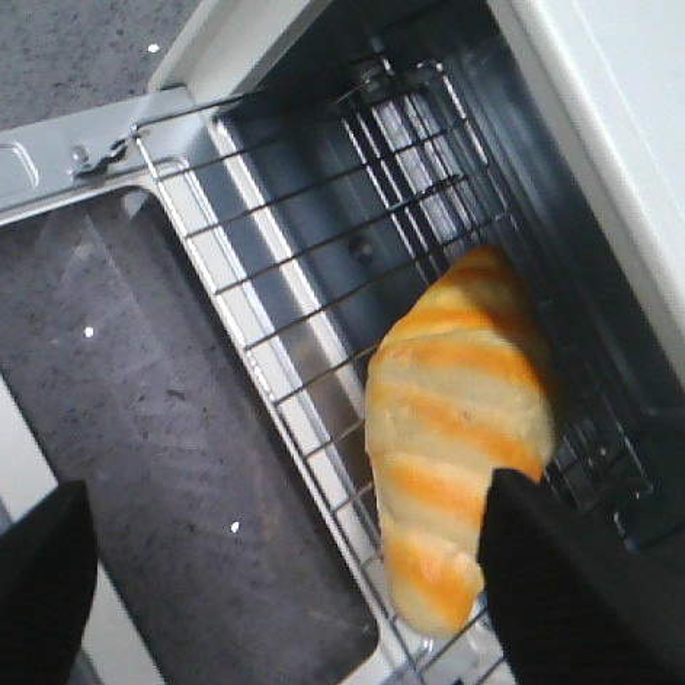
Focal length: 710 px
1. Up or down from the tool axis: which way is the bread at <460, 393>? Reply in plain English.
For pointing at the bread at <460, 393>, the required vertical shift in the tool frame is down.
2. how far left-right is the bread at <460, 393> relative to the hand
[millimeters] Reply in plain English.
I need to move sideways to line up with the bread at <460, 393>, and the move is 58 mm right.
